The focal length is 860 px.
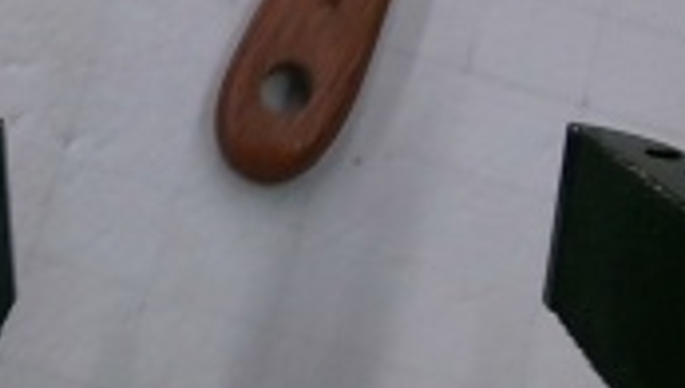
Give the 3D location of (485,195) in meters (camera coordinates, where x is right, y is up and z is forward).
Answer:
(0.026, 0.000, 0.173)

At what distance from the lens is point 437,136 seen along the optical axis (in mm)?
172

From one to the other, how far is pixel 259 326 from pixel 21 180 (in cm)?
5.3

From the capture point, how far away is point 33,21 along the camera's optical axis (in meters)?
0.16

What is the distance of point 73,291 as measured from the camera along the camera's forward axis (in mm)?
157

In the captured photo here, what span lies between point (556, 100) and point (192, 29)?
73mm

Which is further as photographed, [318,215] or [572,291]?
[318,215]

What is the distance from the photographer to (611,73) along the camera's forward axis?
180 mm

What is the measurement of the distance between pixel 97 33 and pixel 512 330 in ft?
0.32

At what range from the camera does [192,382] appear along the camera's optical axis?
0.16m

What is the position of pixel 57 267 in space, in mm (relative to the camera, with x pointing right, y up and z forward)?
(-54, -14, 156)

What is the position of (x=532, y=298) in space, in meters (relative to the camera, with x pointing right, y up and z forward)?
(0.035, -0.020, 0.174)

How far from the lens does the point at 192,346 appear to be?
0.526 ft

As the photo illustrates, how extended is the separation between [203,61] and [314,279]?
0.154 feet

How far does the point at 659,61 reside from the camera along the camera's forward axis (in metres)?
0.18

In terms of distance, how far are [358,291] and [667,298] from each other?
0.08 metres

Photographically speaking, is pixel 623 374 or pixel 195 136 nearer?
pixel 623 374

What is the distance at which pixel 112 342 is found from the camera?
0.16 meters

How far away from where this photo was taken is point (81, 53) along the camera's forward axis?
160mm

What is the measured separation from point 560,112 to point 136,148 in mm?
83

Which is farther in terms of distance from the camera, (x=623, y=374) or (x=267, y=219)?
(x=267, y=219)
